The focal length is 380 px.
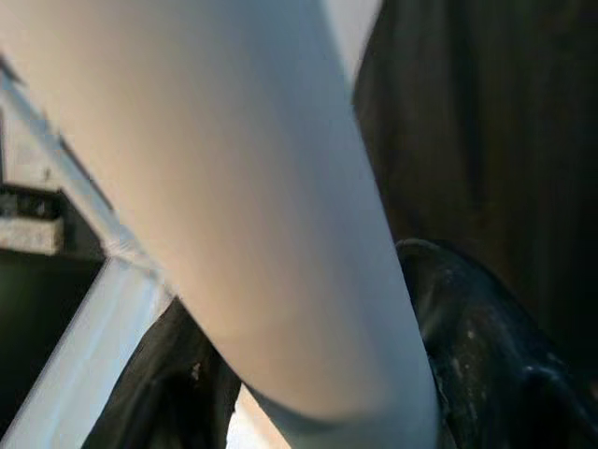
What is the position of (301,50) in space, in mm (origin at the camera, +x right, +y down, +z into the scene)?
(0, -24, 54)

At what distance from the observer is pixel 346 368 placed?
5.8cm

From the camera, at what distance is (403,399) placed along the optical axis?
0.063 m

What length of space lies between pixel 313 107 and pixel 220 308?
34mm

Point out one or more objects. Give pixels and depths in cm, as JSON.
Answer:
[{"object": "leg", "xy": [253, 216], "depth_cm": 5.6}]

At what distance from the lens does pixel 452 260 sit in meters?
0.074

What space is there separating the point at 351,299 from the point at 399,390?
1.9 cm

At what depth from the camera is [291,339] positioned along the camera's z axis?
56 millimetres

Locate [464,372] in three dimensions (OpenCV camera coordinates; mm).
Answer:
(27, 25, 63)

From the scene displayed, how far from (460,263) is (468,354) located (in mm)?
18

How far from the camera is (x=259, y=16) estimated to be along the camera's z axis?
0.049 metres

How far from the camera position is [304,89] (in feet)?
0.180

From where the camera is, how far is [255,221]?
0.184 ft

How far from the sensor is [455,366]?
6.4 centimetres

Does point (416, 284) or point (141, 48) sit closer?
point (141, 48)

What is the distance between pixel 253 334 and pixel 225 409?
0.061ft
